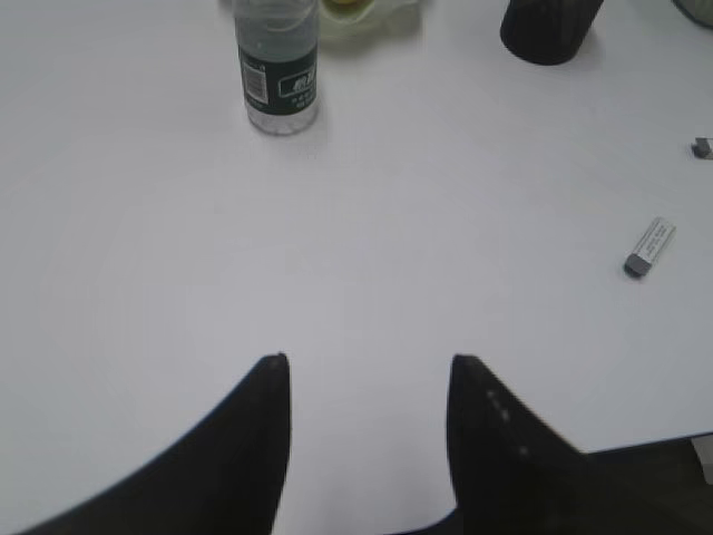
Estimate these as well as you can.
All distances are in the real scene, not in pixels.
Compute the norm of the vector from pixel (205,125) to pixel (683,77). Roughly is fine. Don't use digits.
forty-four centimetres
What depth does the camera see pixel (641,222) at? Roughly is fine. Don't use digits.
forty-three centimetres
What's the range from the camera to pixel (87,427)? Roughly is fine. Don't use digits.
thirty-two centimetres
